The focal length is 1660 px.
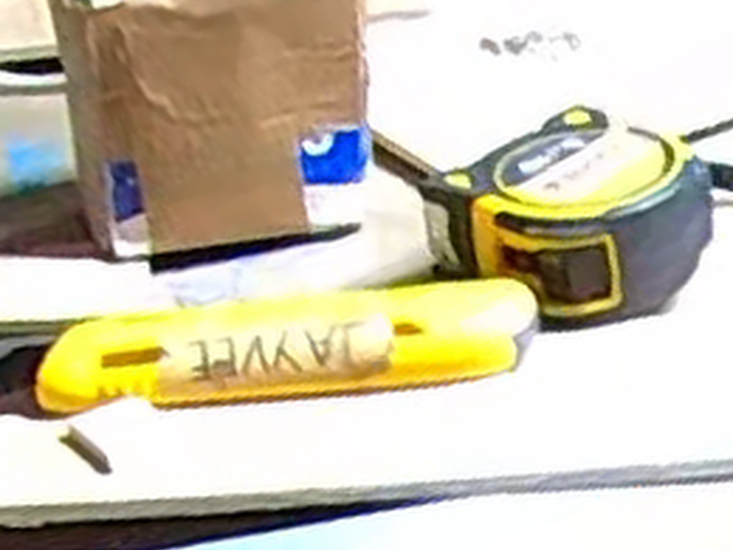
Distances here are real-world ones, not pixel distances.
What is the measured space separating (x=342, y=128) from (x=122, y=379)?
0.395ft

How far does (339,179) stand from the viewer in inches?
20.09

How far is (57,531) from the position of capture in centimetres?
39.1

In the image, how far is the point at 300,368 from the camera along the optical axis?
1.388ft

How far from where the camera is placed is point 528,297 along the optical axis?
44.1 cm

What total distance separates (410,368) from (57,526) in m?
0.10

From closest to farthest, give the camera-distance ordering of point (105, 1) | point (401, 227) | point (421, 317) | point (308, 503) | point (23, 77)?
point (308, 503) → point (421, 317) → point (105, 1) → point (401, 227) → point (23, 77)

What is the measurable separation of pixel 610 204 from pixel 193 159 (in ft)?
0.42

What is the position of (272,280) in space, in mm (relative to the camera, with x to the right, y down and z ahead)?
(-29, 2, 514)

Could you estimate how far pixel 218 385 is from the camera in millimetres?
425

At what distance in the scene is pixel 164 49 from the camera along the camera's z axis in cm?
47.6

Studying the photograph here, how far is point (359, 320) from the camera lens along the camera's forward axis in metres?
0.43

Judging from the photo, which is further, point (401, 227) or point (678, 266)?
point (401, 227)

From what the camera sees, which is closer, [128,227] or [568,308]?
[568,308]

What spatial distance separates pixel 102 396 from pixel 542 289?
12.0cm

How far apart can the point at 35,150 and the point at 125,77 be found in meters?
0.12

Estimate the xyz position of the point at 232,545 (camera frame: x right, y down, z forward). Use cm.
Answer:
(-3.0, 6.1, 37.5)

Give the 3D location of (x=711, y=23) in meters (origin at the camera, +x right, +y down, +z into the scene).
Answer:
(0.137, -0.099, 0.656)

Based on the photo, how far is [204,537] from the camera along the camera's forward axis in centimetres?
37.9

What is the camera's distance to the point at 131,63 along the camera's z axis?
47.7 centimetres

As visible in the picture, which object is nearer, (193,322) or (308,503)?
(308,503)

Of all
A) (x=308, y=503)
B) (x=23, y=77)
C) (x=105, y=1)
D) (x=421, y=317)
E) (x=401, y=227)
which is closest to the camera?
(x=308, y=503)

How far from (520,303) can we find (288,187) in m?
0.10
